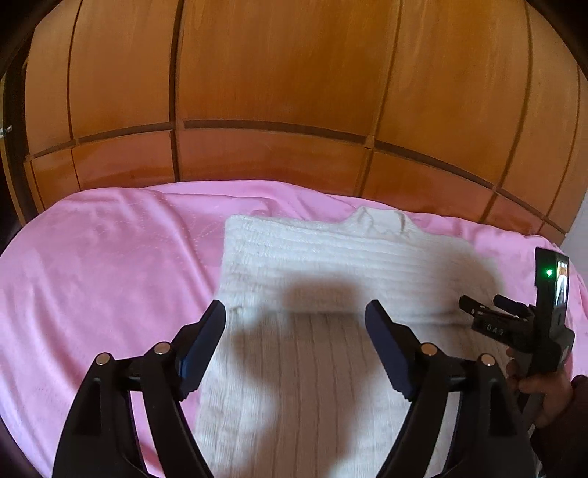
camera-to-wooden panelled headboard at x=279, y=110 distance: 14.2 inches
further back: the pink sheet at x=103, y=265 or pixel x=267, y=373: the pink sheet at x=103, y=265
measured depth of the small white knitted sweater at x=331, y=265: 11.0 inches
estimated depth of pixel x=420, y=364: 2.7 inches
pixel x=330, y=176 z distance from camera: 17.5 inches
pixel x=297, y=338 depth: 8.3 inches
